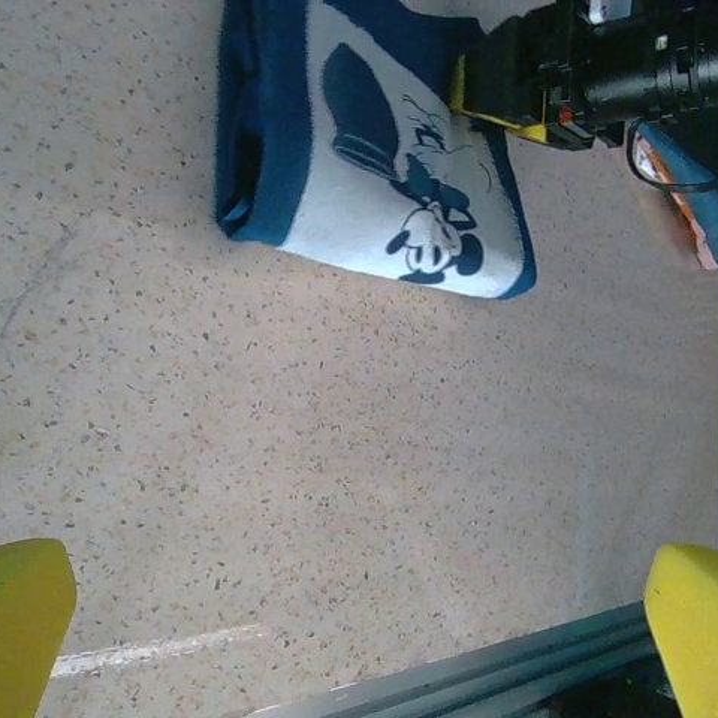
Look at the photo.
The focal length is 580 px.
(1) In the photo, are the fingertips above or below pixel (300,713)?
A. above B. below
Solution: A
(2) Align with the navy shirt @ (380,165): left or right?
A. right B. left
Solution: A
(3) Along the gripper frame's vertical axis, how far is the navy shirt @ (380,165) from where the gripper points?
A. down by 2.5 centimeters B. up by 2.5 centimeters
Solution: B
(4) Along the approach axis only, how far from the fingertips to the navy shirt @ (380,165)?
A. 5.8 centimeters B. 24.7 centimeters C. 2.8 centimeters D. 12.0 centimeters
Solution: B
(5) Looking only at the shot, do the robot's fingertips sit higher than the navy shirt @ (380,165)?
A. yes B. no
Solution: B
